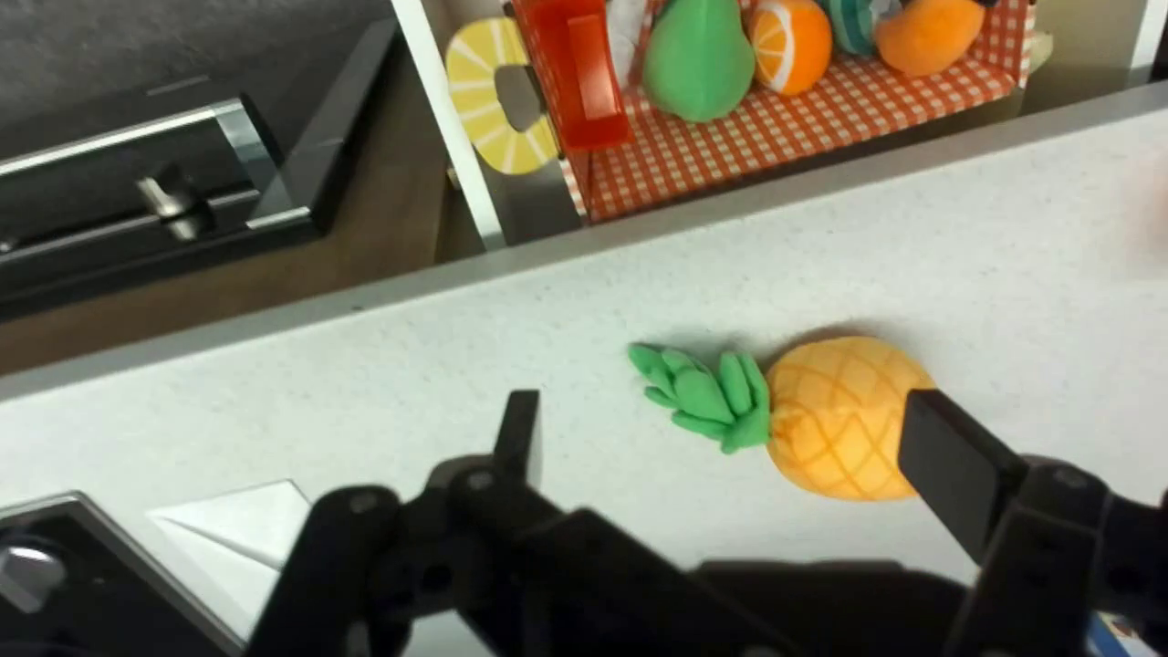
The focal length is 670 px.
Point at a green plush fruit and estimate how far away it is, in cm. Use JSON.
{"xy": [699, 56], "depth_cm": 36.9}
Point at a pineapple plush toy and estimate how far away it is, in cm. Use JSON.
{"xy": [821, 409], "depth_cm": 33.4}
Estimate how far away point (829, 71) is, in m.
0.414
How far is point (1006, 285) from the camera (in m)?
0.368
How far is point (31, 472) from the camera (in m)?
0.364
